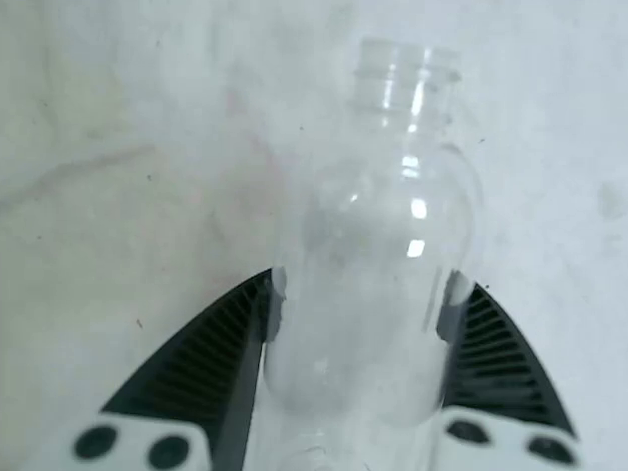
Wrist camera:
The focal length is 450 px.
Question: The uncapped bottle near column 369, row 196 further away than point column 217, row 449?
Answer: Yes.

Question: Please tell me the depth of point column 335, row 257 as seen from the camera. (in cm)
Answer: 13.0 cm.

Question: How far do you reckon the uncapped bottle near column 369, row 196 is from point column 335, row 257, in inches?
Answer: 0.8 in.

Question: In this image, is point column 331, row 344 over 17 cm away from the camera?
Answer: No.

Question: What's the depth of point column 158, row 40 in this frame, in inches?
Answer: 4.9 in.

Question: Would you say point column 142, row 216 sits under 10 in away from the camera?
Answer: Yes.

